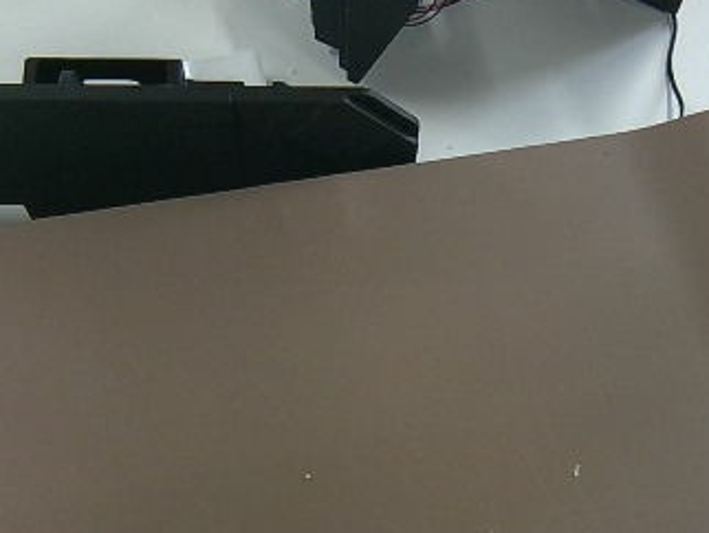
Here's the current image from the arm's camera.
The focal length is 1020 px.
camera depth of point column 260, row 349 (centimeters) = 57
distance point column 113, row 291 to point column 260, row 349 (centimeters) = 9
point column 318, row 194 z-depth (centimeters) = 61
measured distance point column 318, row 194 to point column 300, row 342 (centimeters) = 9
